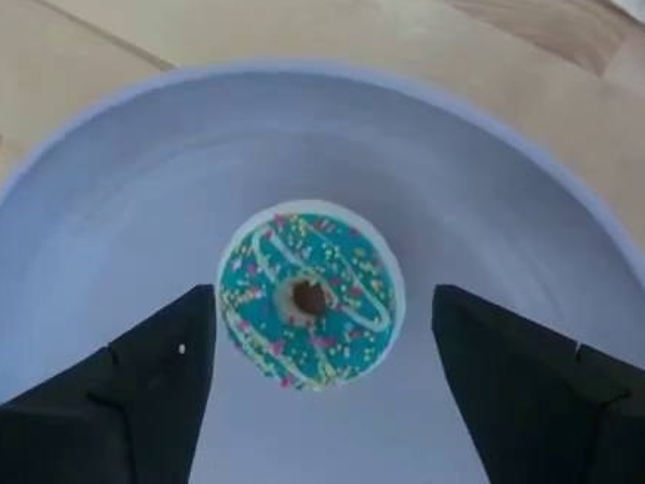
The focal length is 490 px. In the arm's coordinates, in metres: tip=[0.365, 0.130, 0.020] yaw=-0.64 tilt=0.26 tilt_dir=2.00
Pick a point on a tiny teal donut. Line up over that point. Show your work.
Tiny teal donut: at (308, 299)
Where the gripper would land: (328, 303)
Offset right in the picture ≈ -0.006 m
Offset up in the picture ≈ 0.001 m
Picture right, in the arm's axes = (cos(yaw), sin(yaw)) = (cos(-0.64), sin(-0.64)) = (0.802, -0.597)
Picture up, in the arm's axes = (-sin(yaw), cos(yaw)) = (0.597, 0.802)
Move = offset right × picture right + offset up × picture up = -0.006 × (0.802, -0.597) + 0.001 × (0.597, 0.802) = (-0.004, 0.004) m
Target = tip + move = (0.365, 0.130) + (-0.004, 0.004) = (0.361, 0.134) m
Length of the move = √((-0.004)² + 0.004²) = 0.006 m
Lined up before the move (within 0.02 m)? 0.006 < 0.02, so yes
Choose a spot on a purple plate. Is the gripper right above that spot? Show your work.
Purple plate: at (73, 249)
Where the gripper would land: (328, 303)
Offset right in the picture ≈ -0.074 m
Offset up in the picture ≈ 0.004 m
Picture right, in the arm's axes = (cos(yaw), sin(yaw)) = (cos(-0.64), sin(-0.64)) = (0.802, -0.597)
Picture up, in the arm's axes = (-sin(yaw), cos(yaw)) = (0.597, 0.802)
Move = offset right × picture right + offset up × picture up = -0.074 × (0.802, -0.597) + 0.004 × (0.597, 0.802) = (-0.057, 0.047) m
Target = tip + move = (0.365, 0.130) + (-0.057, 0.047) = (0.308, 0.177) m
Length of the move = √((-0.057)² + 0.047²) = 0.074 m
Lined up (within 0.02 m)? 0.074 ≥ 0.02, so no
